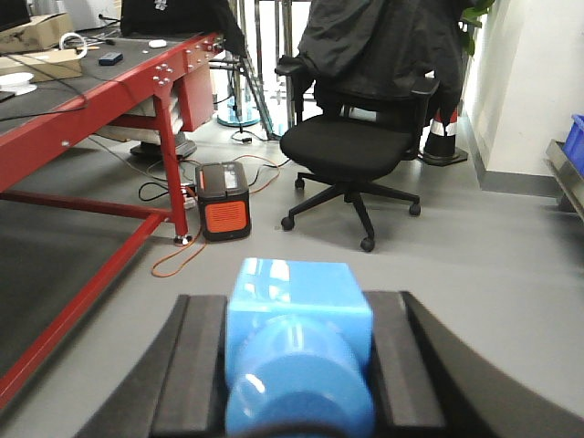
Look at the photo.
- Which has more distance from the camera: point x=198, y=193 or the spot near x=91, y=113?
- point x=198, y=193
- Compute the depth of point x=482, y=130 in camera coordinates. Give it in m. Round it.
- 2.4 metres
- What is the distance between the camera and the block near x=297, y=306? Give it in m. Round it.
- 0.1 metres
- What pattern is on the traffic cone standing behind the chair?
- Bands of contrasting colour
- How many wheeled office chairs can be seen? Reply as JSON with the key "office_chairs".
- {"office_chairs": 1}
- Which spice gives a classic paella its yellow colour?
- Saffron
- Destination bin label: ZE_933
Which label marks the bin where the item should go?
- The item should go in the bin labelled ZE_933.
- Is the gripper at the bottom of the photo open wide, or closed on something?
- The gripper is closed on a blue object.
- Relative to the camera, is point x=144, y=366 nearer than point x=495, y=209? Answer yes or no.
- yes
